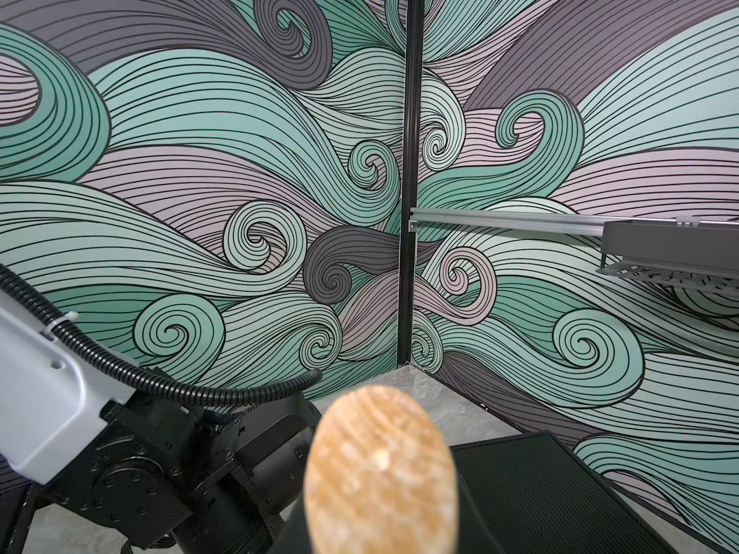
Looking at this photo, is the spot at pixel (292, 153) or the spot at pixel (487, 448) farther from where the picture was taken? Use a full sentence.
Given the spot at pixel (292, 153) and the spot at pixel (487, 448), the farther one from the lens is the spot at pixel (292, 153).
Looking at this photo, is the spot at pixel (65, 349) or the spot at pixel (252, 438) farther from where the picture was taken? Use a full sentence.
Given the spot at pixel (65, 349) and the spot at pixel (252, 438), the farther one from the lens is the spot at pixel (252, 438).
Looking at this photo, is the spot at pixel (528, 74) or the spot at pixel (358, 418) farther from where the picture was taken? Use a full sentence.
Given the spot at pixel (528, 74) and the spot at pixel (358, 418), the farther one from the lens is the spot at pixel (528, 74).
What's the spatial distance between the spot at pixel (292, 153) and the spot at pixel (358, 418)? In mm, please. Use a full sentence.
The vector from the spot at pixel (292, 153) to the spot at pixel (358, 418) has a length of 648 millimeters.
How far is the spot at pixel (690, 222) from where the picture was taken? In mm, please. Use a full sentence.
From the lens, the spot at pixel (690, 222) is about 400 millimeters away.
